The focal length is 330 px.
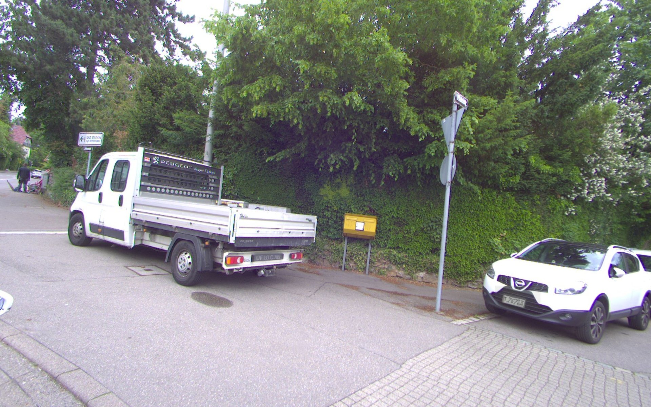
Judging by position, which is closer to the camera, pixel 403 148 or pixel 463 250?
pixel 403 148

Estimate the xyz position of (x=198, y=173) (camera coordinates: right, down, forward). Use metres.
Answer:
(-2.87, -0.85, 7.49)

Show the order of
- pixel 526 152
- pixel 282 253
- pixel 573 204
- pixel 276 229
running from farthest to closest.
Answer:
pixel 573 204, pixel 526 152, pixel 282 253, pixel 276 229

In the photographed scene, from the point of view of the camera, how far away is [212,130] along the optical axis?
9.81 meters

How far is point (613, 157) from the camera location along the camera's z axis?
363 inches

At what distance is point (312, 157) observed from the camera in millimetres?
8702

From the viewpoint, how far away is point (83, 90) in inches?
684

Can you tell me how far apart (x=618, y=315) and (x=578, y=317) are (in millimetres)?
1420

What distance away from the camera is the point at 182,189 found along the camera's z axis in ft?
23.9

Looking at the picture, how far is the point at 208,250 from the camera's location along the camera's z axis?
5337mm

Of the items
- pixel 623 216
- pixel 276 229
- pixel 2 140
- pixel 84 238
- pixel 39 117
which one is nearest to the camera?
pixel 276 229

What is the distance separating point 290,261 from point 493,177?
230 inches

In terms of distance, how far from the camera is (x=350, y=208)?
8.97 meters

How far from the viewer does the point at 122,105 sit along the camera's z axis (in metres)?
13.9

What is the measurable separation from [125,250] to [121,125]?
25.2ft

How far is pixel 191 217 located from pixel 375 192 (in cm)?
505

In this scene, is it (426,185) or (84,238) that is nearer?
(84,238)

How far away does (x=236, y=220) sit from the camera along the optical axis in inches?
188

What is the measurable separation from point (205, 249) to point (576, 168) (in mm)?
9819

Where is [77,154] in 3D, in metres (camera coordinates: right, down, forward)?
(-11.10, -2.50, 14.88)

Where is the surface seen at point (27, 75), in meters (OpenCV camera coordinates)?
(-13.02, -5.76, 14.56)

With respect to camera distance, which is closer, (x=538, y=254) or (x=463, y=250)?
(x=538, y=254)

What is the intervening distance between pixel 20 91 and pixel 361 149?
21249 millimetres
